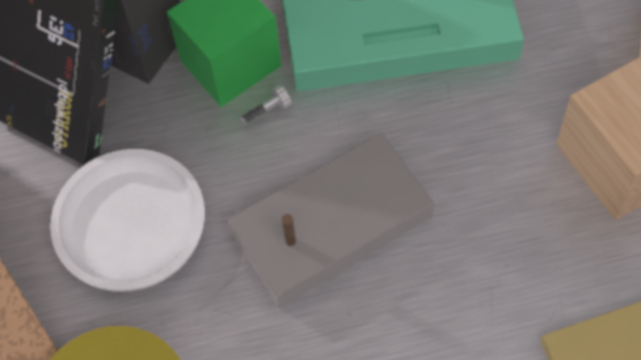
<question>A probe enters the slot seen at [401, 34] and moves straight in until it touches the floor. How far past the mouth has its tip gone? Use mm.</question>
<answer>Around 4 millimeters</answer>
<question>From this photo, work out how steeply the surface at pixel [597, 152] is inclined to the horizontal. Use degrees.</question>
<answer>Around 90 deg</answer>
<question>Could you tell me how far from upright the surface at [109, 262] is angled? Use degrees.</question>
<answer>Around 90 deg</answer>
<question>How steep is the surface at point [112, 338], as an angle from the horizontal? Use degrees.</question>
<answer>Around 0 deg</answer>
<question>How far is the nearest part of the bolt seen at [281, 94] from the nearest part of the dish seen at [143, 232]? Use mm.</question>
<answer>Around 38 millimeters</answer>
